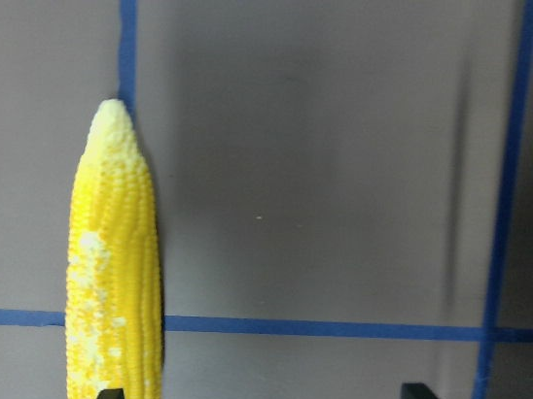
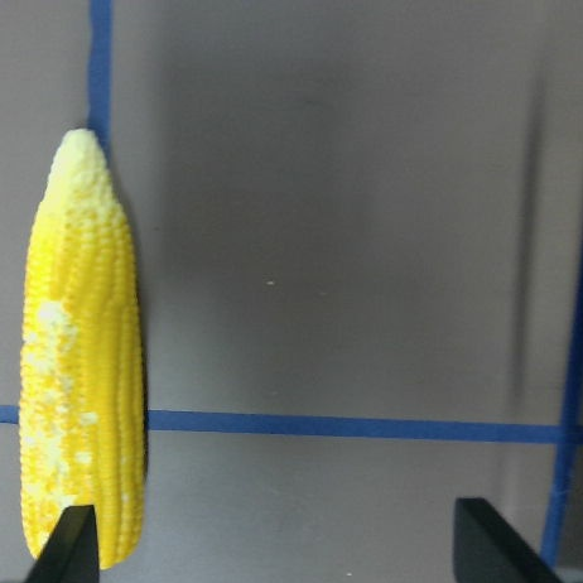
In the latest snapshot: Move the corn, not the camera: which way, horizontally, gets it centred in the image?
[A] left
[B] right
B
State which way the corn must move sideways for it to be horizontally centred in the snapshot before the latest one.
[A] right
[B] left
A
